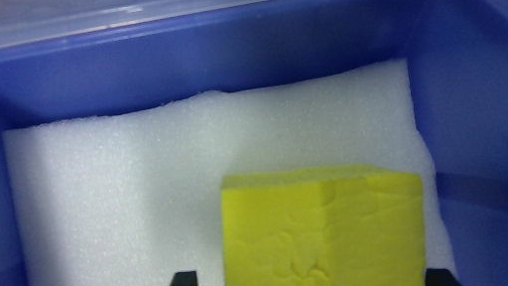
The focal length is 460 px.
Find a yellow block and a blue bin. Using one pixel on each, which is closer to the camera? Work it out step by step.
Yellow block: at (324, 242), depth ~ 13.6 cm
Blue bin: at (296, 13), depth ~ 16.3 cm
Comparison: 13.6 < 16.3
Closer: yellow block
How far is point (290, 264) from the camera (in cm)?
13.5
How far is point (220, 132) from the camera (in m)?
0.195
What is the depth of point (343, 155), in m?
0.198
